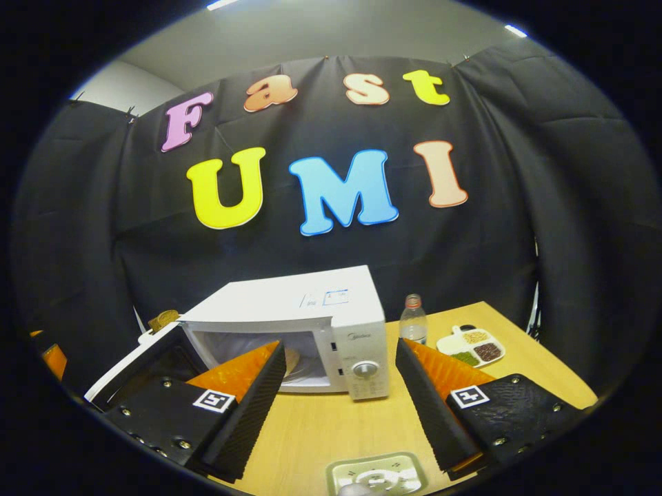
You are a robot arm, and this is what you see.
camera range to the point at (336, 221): 0.744 m
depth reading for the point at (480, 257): 0.701 m
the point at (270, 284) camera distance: 0.539 m
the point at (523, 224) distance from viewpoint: 0.652 m
